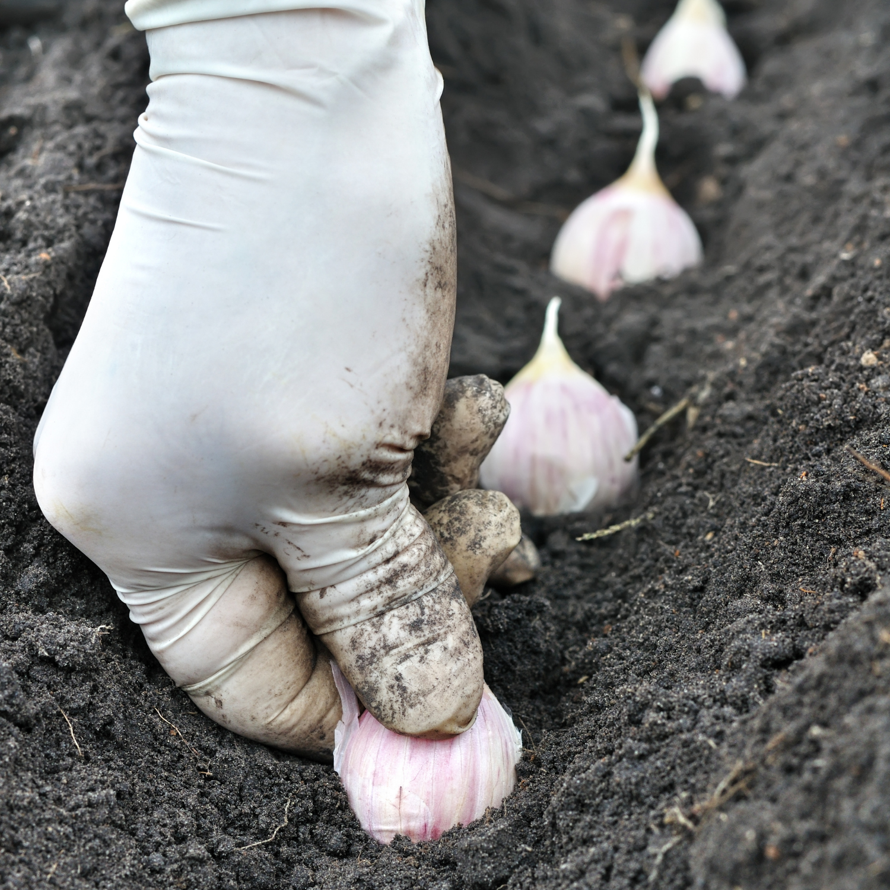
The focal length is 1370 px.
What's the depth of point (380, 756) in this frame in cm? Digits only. 21.3
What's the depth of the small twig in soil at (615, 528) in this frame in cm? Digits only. 25.5
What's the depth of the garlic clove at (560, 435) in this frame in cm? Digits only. 26.9
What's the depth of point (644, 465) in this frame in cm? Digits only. 28.3
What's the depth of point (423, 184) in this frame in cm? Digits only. 20.0
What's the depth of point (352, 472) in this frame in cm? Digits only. 20.0
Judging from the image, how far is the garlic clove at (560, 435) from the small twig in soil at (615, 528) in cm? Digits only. 2.4
